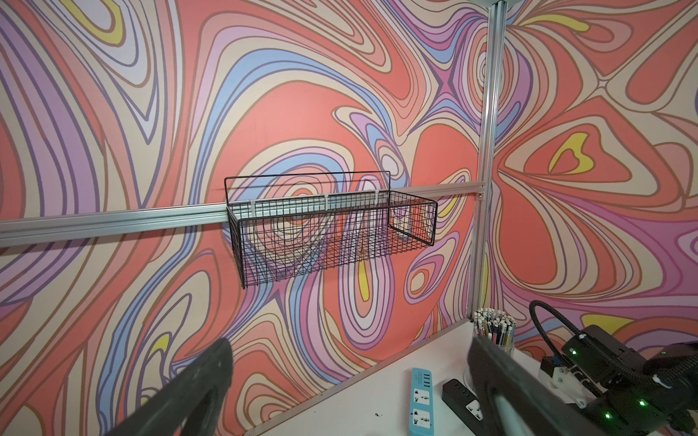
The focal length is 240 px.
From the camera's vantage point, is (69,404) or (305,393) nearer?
(69,404)

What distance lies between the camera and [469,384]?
62.5 centimetres

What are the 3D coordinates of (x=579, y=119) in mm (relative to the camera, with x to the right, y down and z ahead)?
(572, -224, 608)

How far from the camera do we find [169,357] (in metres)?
0.449

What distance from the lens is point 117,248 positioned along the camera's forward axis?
394 millimetres

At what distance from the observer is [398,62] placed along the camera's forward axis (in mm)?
632

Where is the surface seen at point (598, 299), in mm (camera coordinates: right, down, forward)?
(618, 199, 607)

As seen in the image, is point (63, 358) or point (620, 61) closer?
point (63, 358)

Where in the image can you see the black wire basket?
(332, 234)

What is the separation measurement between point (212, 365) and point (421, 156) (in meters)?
0.706

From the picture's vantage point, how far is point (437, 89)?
2.303ft

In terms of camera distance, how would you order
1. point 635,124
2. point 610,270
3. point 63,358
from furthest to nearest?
1. point 610,270
2. point 635,124
3. point 63,358

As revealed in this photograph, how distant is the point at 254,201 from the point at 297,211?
0.286ft

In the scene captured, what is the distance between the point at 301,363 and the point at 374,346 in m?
0.223

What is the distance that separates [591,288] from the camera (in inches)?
24.28

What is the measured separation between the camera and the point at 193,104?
16.74 inches

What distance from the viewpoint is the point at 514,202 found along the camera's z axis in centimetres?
76.2

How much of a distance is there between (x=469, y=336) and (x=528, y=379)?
2.873ft
